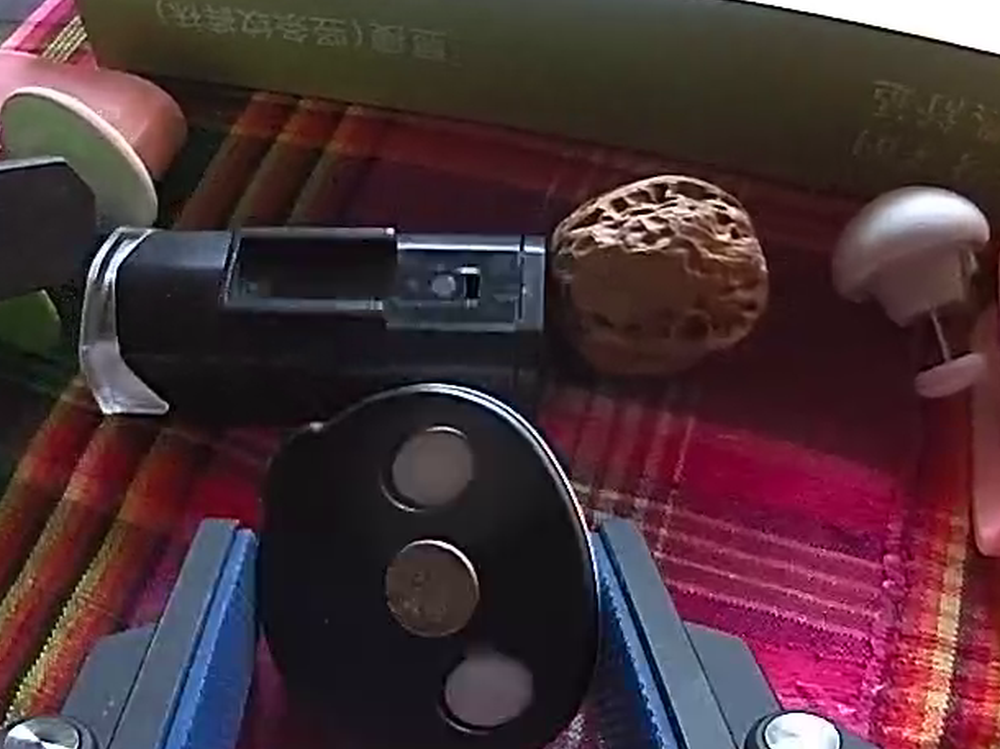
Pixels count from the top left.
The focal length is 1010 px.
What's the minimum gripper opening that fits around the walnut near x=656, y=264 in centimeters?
2.8

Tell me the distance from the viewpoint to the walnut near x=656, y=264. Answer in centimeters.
12.8

